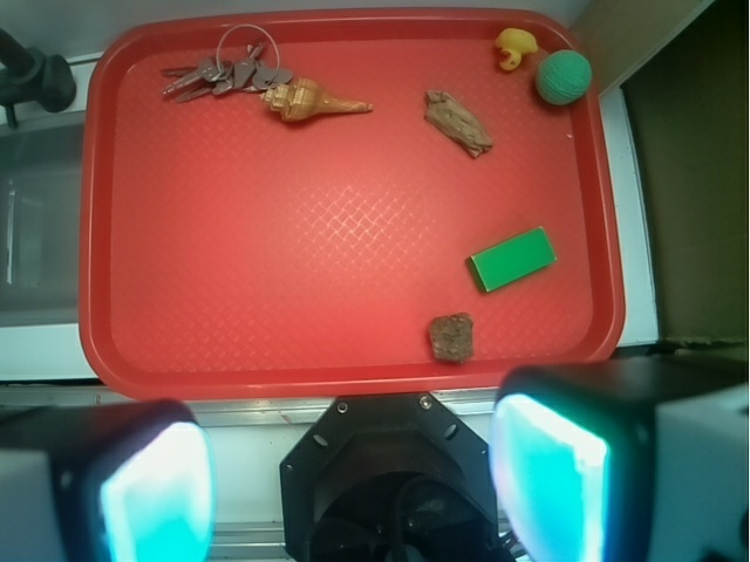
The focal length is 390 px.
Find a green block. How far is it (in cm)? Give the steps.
Location: (512, 259)
Edges: (473, 277), (550, 243)
Size in pixels = √((550 - 473)² + (277 - 243)²) = 84 px
Actual size ≈ 6.3 cm
Depth = focal length × actual size / size in pixels = 390 × 6.3 / 84 = 29.2 cm
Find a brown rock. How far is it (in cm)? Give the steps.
Location: (451, 337)
Edges: (450, 315), (450, 362)
Size in pixels = 362 - 315 = 47 px
Actual size ≈ 3.2 cm
Depth = focal length × actual size / size in pixels = 390 × 3.2 / 47 = 26.6 cm
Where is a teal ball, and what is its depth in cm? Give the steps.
Location: (563, 79)
Edges: (563, 49), (563, 105)
Size in pixels = 105 - 49 = 56 px
Actual size ≈ 4.2 cm
Depth = focal length × actual size / size in pixels = 390 × 4.2 / 56 = 29.2 cm
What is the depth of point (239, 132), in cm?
29.8
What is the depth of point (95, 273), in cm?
27.5
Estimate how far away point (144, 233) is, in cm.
28.9
